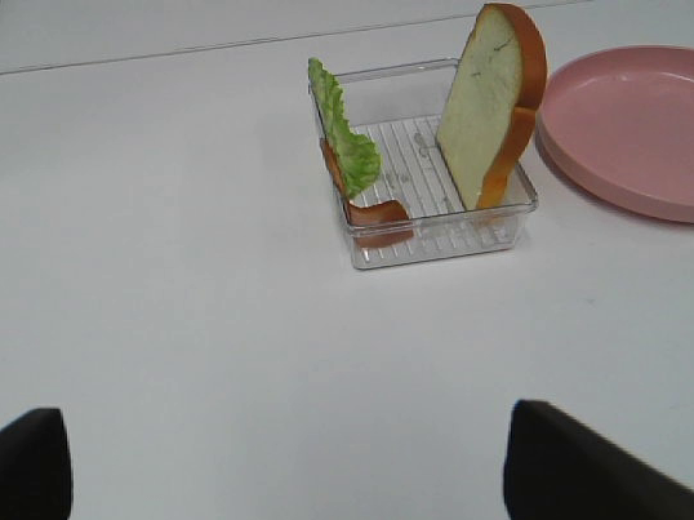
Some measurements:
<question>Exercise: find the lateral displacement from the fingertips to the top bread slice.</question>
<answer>right 14.9 centimetres</answer>
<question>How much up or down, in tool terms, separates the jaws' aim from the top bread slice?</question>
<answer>up 1.4 centimetres</answer>
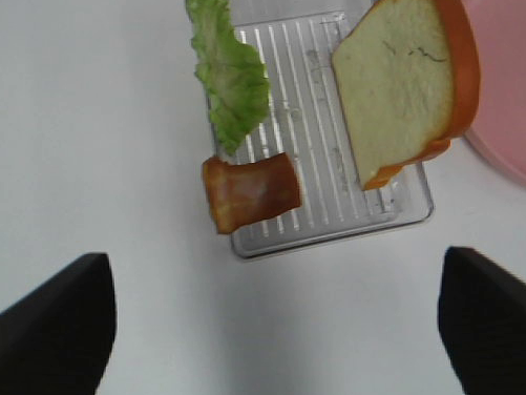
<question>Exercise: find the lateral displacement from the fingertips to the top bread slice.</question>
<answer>right 8.0 centimetres</answer>
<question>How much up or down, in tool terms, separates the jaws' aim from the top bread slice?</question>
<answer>up 0.9 centimetres</answer>
